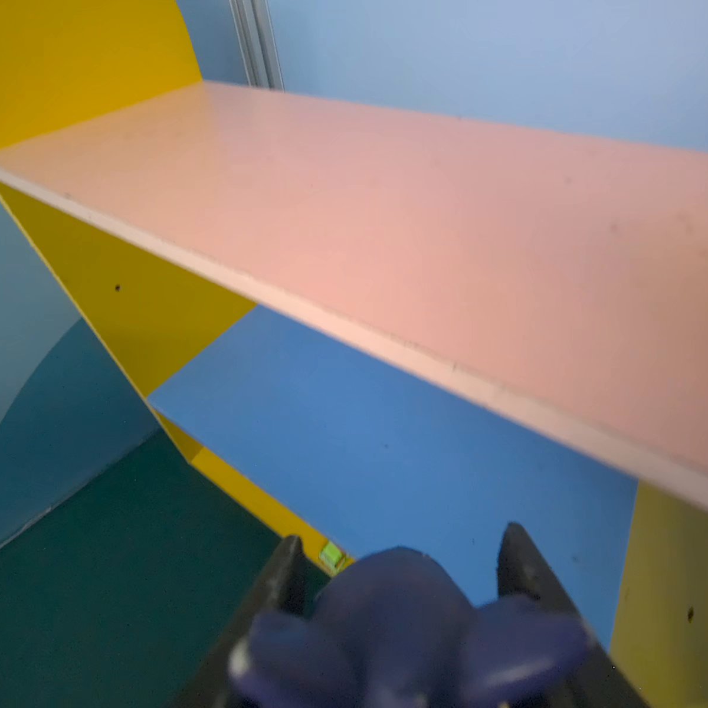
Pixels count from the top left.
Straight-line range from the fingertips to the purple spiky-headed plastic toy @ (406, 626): 30 millimetres.
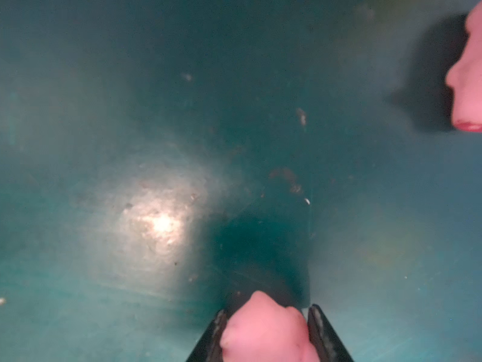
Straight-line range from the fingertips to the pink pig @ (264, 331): 13 millimetres.
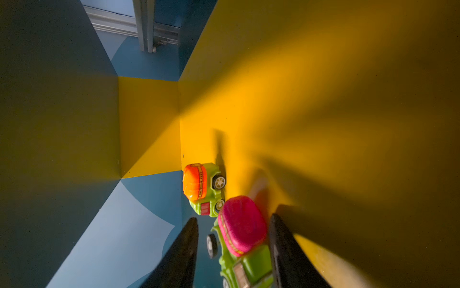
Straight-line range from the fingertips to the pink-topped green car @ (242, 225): 7 millimetres.
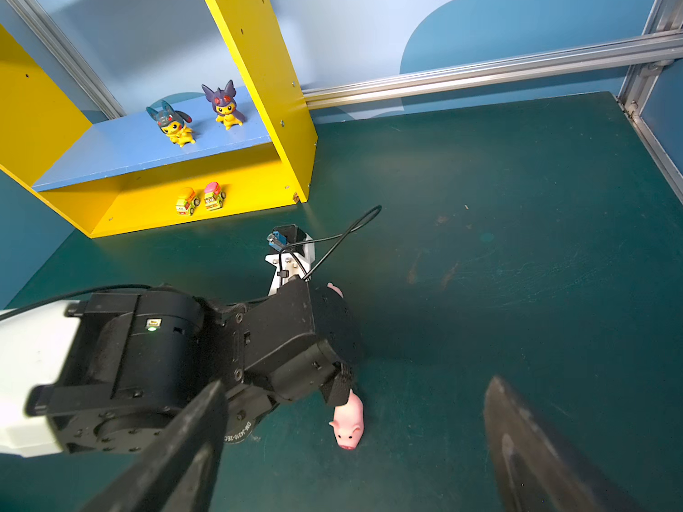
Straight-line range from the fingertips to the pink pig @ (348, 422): 262 millimetres.
